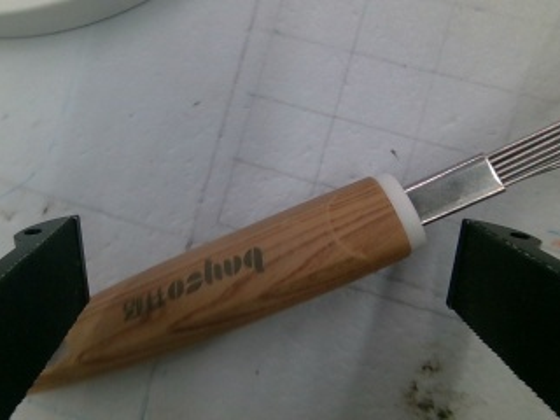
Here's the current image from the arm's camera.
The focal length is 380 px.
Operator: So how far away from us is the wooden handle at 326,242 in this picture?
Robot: It's about 3 in away.
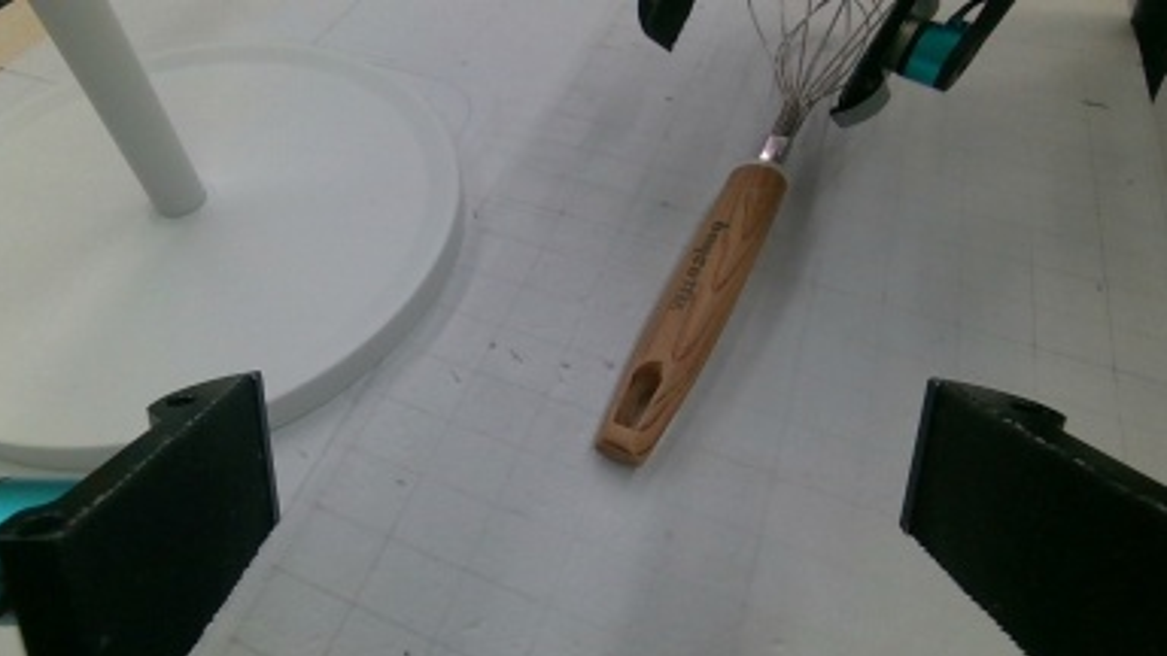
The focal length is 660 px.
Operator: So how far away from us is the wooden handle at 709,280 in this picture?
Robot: It's about 8 in away.
